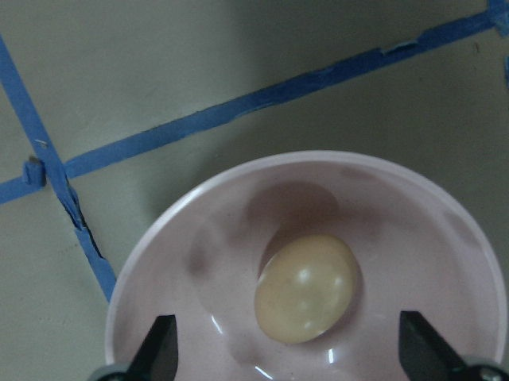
The egg at (305,291) measures 57 millimeters across.
